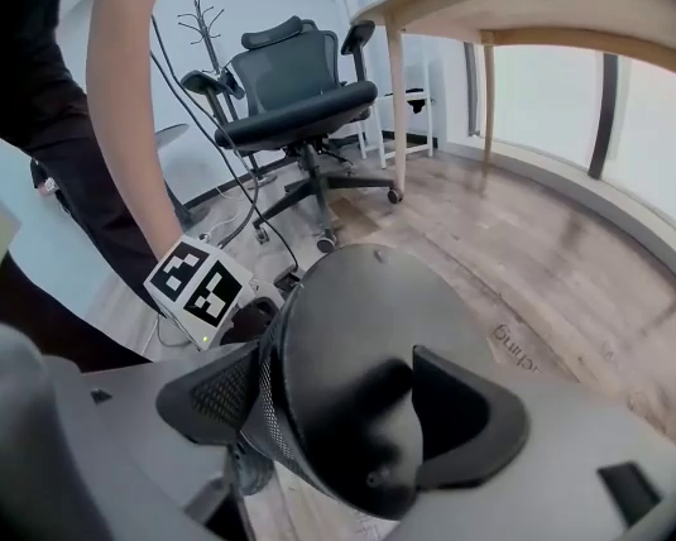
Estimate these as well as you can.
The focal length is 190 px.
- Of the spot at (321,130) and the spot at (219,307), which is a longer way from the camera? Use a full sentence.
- Between the spot at (321,130) and the spot at (219,307), the one lying at greater depth is the spot at (321,130).
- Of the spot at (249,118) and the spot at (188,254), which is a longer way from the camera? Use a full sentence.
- Between the spot at (249,118) and the spot at (188,254), the one lying at greater depth is the spot at (249,118).
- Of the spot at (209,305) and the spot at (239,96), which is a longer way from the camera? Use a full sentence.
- Between the spot at (209,305) and the spot at (239,96), the one lying at greater depth is the spot at (239,96).
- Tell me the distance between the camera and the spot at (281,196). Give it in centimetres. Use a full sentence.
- Measured from the camera, the spot at (281,196) is 119.2 cm away.
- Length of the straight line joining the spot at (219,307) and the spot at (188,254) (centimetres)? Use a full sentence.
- Measured point to point, the spot at (219,307) and the spot at (188,254) are 5.8 cm apart.
